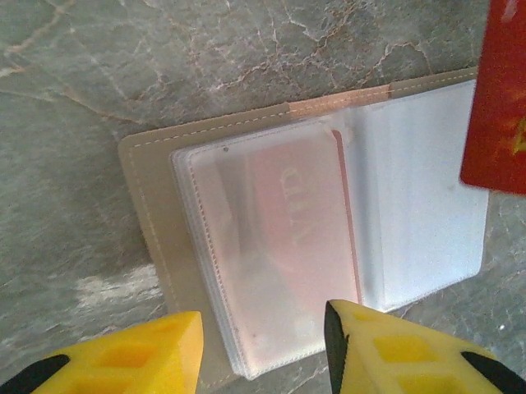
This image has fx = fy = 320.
Q: With image x growing to the right, if the target is the wallet @ (149, 213) and the gripper is at the pink card @ (297, 221), is the error (target x minus gripper x) positive or negative?
A: Negative
Q: To place a cup beside the wallet @ (149, 213) on the side away from the pink card @ (297, 221), should it go right or left of the wallet @ (149, 213) in the image?
A: Left
